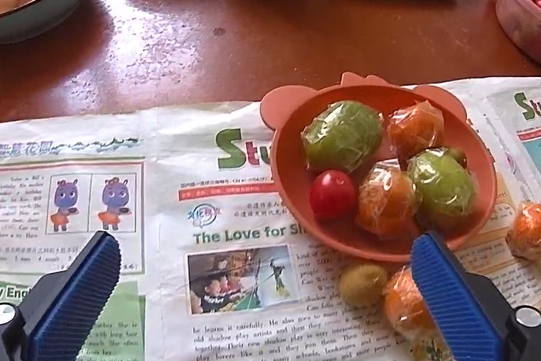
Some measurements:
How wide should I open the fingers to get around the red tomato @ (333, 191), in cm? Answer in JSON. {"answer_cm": 2.7}
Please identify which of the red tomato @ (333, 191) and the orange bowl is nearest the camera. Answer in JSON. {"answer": "red tomato"}
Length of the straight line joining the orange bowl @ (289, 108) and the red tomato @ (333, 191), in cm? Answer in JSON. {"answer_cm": 6.8}
